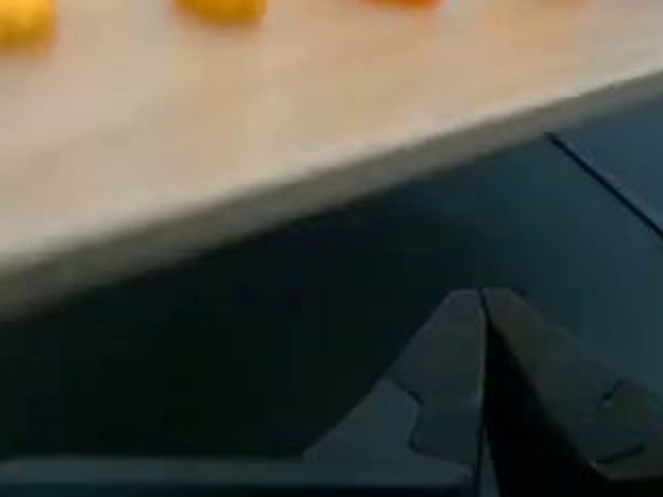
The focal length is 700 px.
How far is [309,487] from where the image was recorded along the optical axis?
3.6 centimetres

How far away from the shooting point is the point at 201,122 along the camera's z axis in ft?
0.458

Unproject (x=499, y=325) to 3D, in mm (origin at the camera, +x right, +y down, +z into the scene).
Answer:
(22, 10, 89)

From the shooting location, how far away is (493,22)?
196mm

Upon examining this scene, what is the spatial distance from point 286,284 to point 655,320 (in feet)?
0.597

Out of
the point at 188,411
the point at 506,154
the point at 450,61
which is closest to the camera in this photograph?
the point at 450,61

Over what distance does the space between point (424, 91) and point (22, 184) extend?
8.9cm

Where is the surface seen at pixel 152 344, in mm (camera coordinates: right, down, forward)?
(-66, 36, 275)

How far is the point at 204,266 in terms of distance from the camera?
0.305 metres

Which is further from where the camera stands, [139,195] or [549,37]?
[549,37]

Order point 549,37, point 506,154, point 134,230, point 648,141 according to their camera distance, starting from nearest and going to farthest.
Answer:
1. point 134,230
2. point 549,37
3. point 506,154
4. point 648,141

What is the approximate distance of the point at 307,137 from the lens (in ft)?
0.468

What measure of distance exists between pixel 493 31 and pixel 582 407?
0.492 feet

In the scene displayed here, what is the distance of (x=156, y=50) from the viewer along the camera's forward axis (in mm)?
152

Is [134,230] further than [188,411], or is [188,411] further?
[188,411]

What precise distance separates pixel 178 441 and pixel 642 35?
0.207m

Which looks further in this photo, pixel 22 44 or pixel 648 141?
pixel 648 141

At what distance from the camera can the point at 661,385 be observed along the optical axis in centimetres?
30.7

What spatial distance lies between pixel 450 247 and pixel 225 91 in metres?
0.213

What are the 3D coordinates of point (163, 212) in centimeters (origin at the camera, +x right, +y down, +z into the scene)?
(-2.8, -0.6, 12.2)

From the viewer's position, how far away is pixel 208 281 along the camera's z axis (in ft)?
0.985

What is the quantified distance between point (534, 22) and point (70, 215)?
14.8 cm

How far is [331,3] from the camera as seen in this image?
0.602 ft
